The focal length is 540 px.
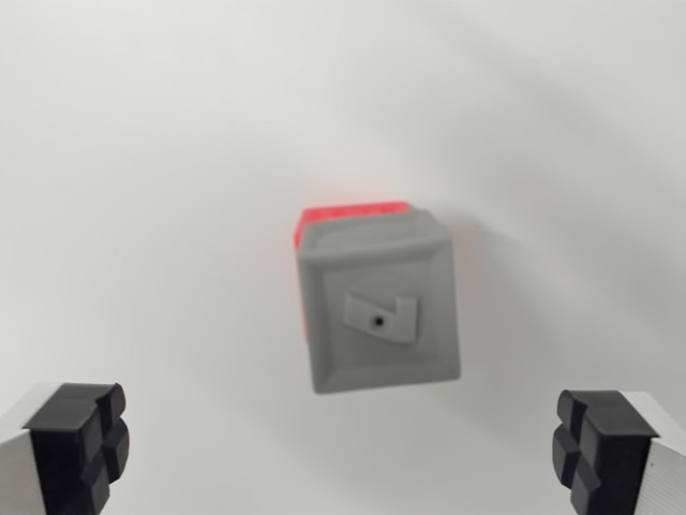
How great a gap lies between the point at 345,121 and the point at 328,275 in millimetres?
115

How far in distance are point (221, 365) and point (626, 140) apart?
24.9 centimetres

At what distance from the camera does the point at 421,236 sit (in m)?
0.190

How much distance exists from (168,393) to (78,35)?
0.196 metres

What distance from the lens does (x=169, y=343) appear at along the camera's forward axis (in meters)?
0.310

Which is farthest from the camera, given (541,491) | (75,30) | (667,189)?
(541,491)

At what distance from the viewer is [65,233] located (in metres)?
0.292

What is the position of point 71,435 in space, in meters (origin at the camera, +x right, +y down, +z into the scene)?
(-0.045, 0.028, 0.089)

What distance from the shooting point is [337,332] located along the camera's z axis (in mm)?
192

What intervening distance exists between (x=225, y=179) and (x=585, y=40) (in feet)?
0.624

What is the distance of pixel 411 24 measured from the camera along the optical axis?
0.857 ft

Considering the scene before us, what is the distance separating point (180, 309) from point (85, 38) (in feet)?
0.474

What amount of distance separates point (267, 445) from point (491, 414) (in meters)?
0.135

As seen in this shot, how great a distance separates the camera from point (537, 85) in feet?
0.883

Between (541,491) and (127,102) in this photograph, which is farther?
(541,491)

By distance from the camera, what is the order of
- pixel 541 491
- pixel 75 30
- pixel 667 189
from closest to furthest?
1. pixel 75 30
2. pixel 667 189
3. pixel 541 491

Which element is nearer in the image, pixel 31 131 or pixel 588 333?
pixel 31 131

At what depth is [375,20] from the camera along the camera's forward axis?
10.27 inches

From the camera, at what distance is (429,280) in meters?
0.188

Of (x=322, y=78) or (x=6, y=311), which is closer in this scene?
(x=322, y=78)

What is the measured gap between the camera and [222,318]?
306 mm

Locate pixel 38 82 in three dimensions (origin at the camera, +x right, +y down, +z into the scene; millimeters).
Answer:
(-155, -87, 270)

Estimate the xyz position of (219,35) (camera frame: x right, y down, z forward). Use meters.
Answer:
(-0.064, -0.107, 0.263)
